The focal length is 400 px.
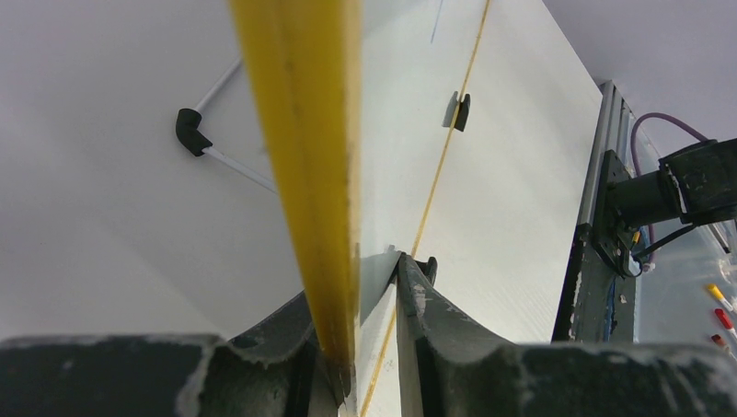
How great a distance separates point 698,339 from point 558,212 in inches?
14.52

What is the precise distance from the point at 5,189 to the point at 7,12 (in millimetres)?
83

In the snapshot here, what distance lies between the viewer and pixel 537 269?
1.212 ft

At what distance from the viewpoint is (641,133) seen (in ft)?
2.374

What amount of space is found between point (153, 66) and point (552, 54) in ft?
1.758

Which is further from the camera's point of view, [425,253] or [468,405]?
[425,253]

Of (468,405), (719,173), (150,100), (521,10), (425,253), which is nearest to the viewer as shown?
(468,405)

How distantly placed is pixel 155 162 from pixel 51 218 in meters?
0.049

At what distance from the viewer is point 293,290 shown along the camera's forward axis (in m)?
0.219

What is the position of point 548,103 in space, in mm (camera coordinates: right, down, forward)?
(230, -134, 501)

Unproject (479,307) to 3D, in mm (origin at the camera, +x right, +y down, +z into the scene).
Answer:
(86, 77, 304)

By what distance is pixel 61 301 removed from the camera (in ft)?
0.518

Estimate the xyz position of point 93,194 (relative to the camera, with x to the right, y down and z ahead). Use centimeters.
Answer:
(-12.2, -0.6, 17.6)

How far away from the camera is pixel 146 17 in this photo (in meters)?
0.216

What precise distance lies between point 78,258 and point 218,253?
2.25 inches

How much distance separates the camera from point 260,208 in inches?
8.73

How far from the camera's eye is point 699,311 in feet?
2.010

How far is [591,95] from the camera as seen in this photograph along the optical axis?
0.608m

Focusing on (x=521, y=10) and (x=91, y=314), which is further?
(x=521, y=10)

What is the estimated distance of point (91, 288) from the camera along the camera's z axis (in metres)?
0.165

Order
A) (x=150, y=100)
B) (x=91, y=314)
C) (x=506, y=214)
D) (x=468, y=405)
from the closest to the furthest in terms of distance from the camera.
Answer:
(x=468, y=405) < (x=91, y=314) < (x=150, y=100) < (x=506, y=214)

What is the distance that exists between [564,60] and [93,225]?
0.624 meters

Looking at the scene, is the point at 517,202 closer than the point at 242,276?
No
